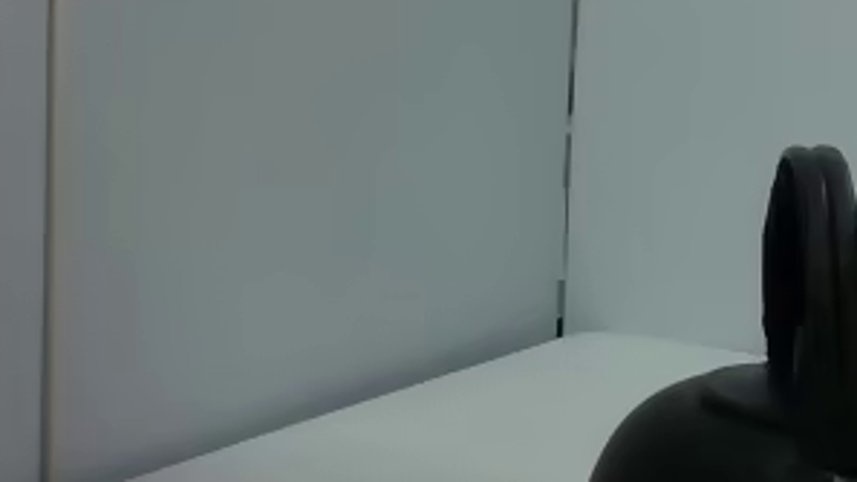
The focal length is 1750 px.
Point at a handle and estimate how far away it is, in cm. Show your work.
Position in the image: (818, 350)
Opposite edges: (804, 147), (827, 470)
Span in pixels = sqrt((827 - 804)**2 + (470 - 147)**2) = 324 px
Real span ~ 8.0 cm
Depth = focal length * real span / span in pixels = 1750 * 8.0 / 324 = 43.2 cm
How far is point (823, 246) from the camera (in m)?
0.426
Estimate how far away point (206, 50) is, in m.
0.682
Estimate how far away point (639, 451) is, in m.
0.444
